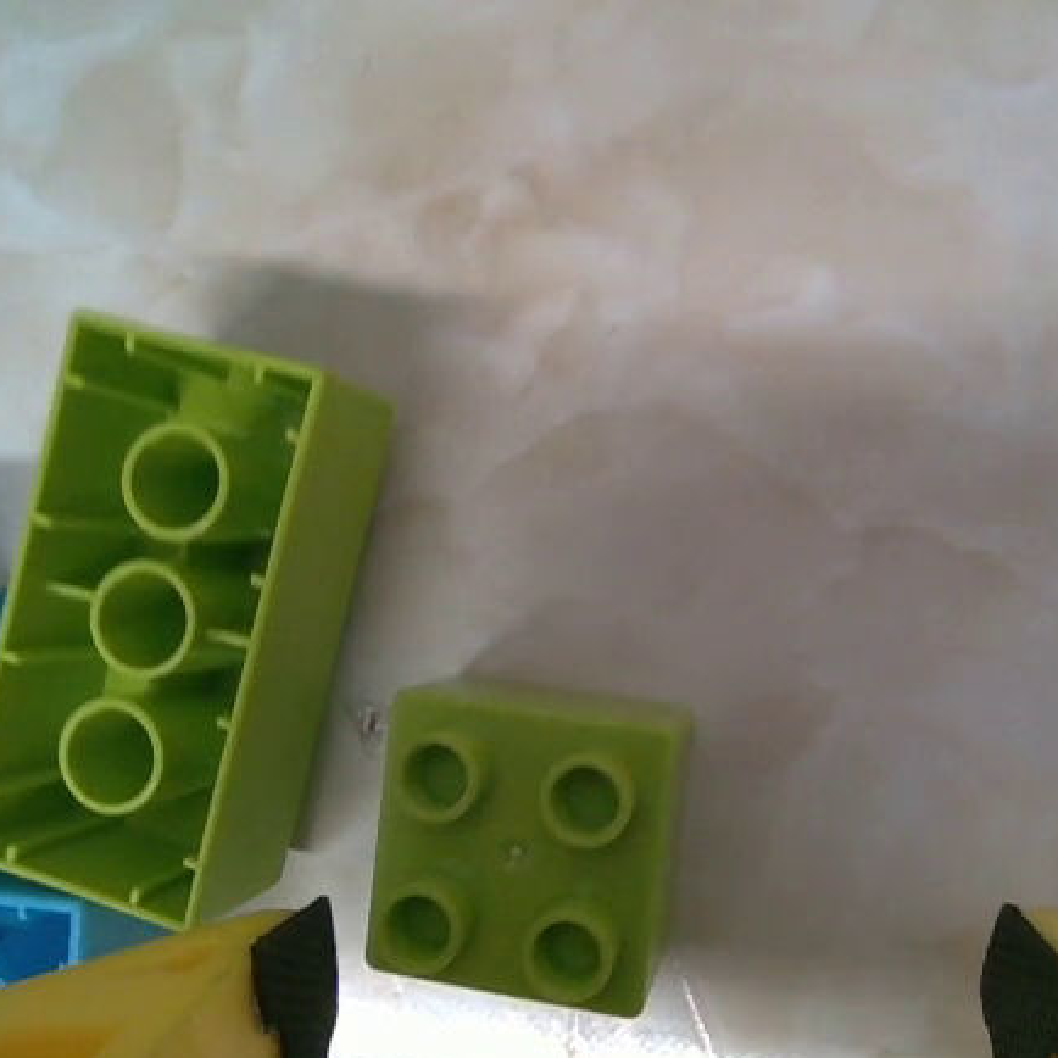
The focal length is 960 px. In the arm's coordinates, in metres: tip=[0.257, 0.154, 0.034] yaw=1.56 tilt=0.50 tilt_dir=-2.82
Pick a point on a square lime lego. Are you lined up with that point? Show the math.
Square lime lego: pixel (525, 847)
Where the gripper would land: (667, 937)
Gap right in the picture: about -0.015 m
Gap up in the picture: about 0.009 m
Picture right, in the arm's axes = (cos(yaw), sin(yaw)) = (cos(1.56), sin(1.56)) = (0.011, 1.000)
Picture up, in the arm's axes = (-sin(yaw), cos(yaw)) = (-1.000, 0.011)
Move = gap right * picture right + gap up * picture up = -0.015 * (0.011, 1.000) + 0.009 * (-1.000, 0.011) = (-0.009, -0.015) m
Target = tip + move = (0.257, 0.154) + (-0.009, -0.015) = (0.248, 0.139) m
Length of the move = sqrt((-0.009)^2 + (-0.015)^2) = 0.017 m
Lined up (within 0.02 m)? 0.017 < 0.02, so yes
